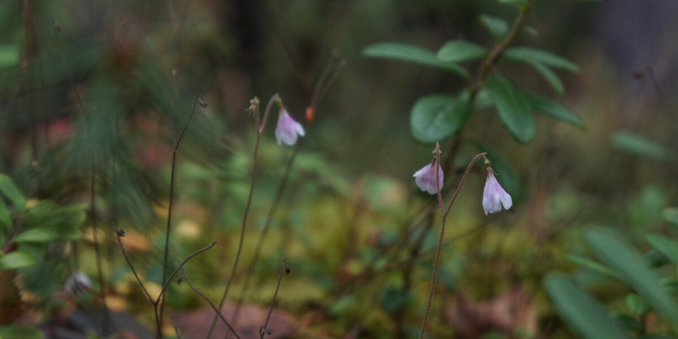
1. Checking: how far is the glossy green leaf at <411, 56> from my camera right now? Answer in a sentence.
The estimated depth of the glossy green leaf at <411, 56> from the camera is 0.178 m.
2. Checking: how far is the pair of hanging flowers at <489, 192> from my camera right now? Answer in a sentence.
The estimated depth of the pair of hanging flowers at <489, 192> from the camera is 0.131 m.
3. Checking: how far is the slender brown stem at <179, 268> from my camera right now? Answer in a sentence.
The estimated depth of the slender brown stem at <179, 268> from the camera is 0.135 m.
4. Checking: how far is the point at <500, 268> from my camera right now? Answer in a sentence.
The estimated depth of the point at <500, 268> from the camera is 0.228 m.
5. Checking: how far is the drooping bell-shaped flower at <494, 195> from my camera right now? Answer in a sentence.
The estimated depth of the drooping bell-shaped flower at <494, 195> from the camera is 0.131 m.
